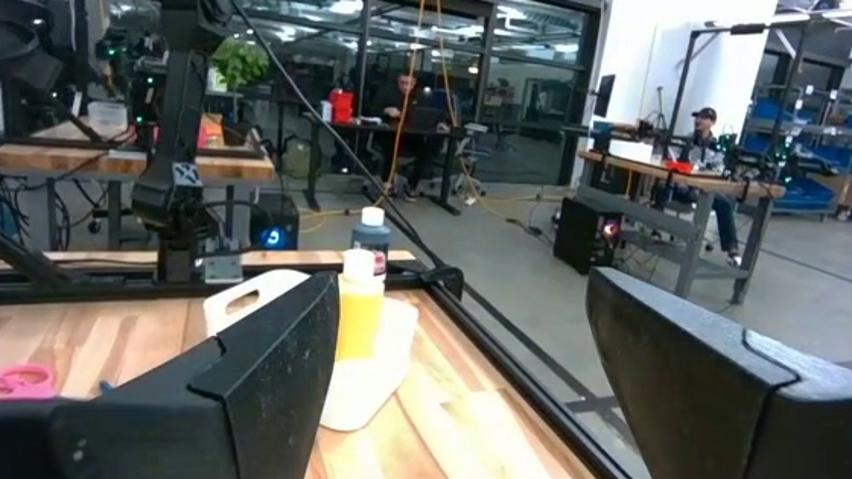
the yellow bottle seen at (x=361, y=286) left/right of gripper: left
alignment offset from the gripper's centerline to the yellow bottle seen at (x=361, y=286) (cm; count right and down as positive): [-7.1, 15.6]
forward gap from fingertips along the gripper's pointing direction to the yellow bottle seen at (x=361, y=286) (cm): 29.1
